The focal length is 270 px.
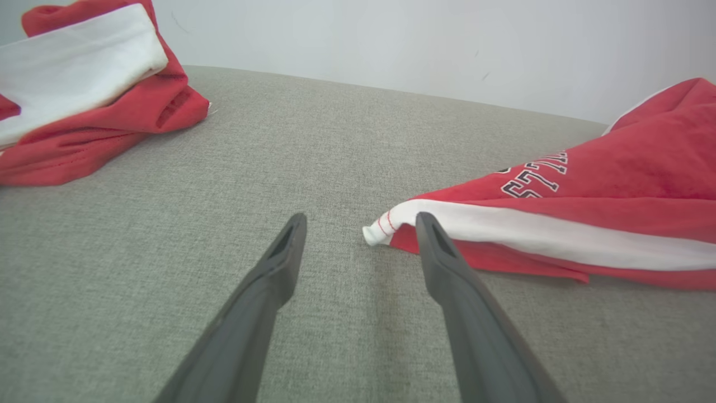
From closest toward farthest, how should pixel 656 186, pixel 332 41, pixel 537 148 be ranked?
pixel 656 186 → pixel 537 148 → pixel 332 41

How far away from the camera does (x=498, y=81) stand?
0.554m

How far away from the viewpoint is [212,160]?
0.210 m

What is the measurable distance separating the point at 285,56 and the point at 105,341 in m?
0.566

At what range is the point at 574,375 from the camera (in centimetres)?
13.5

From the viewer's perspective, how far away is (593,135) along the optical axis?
0.337 m

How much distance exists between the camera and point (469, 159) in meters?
0.247

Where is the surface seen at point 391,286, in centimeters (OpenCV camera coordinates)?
(1.8, 4.0, 15.4)

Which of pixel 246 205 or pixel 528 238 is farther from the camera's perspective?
pixel 246 205

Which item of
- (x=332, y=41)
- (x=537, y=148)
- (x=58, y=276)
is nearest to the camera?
(x=58, y=276)

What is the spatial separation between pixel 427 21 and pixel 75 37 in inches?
20.20

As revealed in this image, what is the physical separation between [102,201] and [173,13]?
533 mm

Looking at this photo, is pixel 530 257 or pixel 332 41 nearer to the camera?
pixel 530 257

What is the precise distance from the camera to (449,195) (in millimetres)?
169

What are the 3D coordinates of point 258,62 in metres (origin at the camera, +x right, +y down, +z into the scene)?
(-0.206, -0.313, 0.550)

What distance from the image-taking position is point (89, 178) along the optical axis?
7.32 inches

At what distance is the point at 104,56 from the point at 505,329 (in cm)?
28.4

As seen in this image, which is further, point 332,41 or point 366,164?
point 332,41

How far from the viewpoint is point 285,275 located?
0.279ft

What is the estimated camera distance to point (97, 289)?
0.136 m

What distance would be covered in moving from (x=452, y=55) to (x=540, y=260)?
19.98 inches

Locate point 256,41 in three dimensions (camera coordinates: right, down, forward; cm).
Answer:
(-20.2, -34.3, 52.5)

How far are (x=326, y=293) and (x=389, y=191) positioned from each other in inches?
3.62
